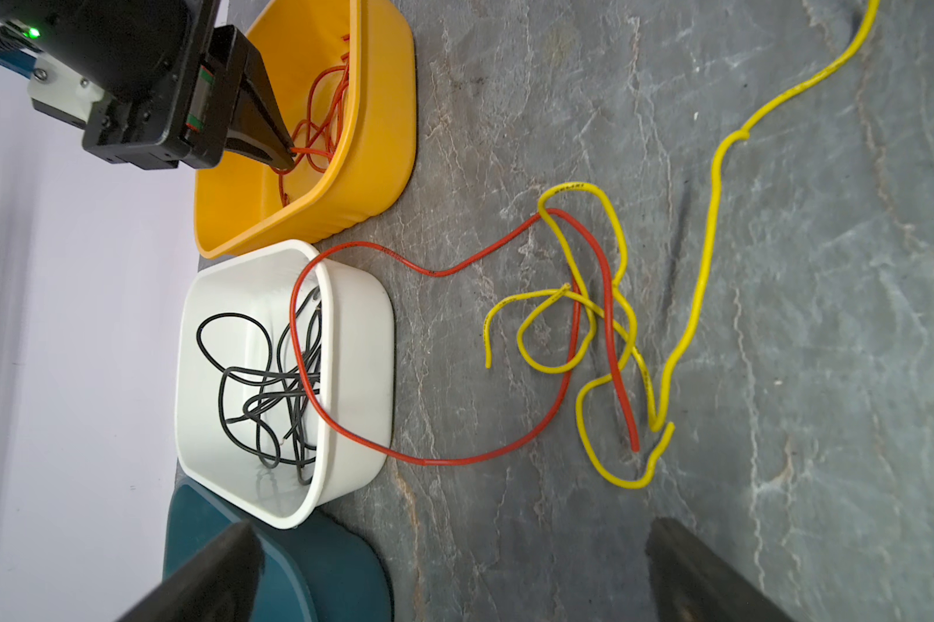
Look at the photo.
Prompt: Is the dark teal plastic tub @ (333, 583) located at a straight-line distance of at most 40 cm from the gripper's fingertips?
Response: Yes.

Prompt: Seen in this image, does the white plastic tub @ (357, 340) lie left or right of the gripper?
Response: Left.

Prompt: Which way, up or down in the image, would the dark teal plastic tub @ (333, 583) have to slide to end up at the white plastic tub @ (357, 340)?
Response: Up.

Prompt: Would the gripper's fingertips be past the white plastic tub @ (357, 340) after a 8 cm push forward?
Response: No.

